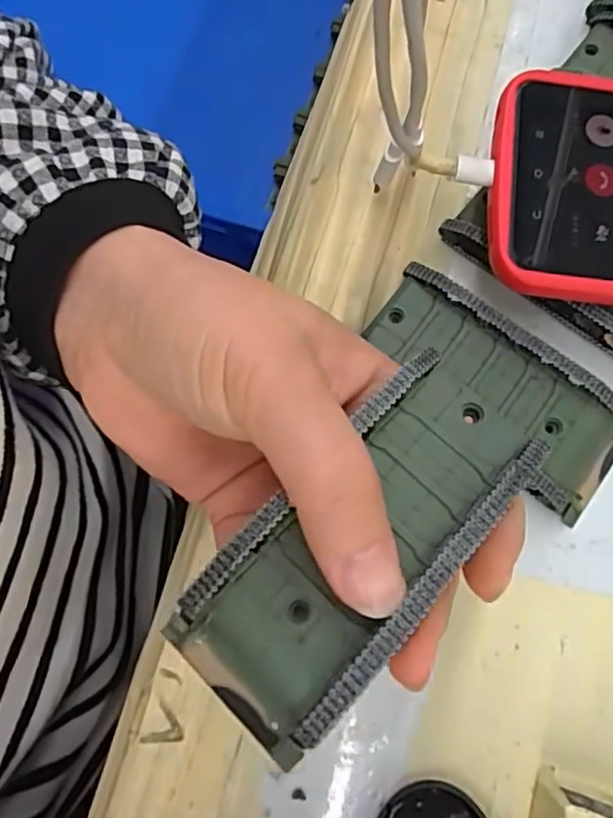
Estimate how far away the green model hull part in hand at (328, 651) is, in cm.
16.2
